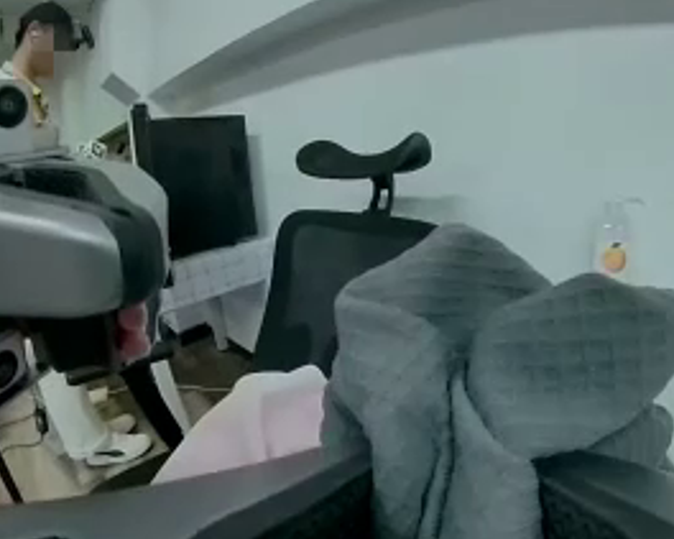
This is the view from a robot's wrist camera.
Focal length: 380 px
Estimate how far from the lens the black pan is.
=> Not in this picture
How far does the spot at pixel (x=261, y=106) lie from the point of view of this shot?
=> 148cm
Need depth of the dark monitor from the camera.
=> 142cm
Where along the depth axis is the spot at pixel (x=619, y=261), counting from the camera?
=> 58cm
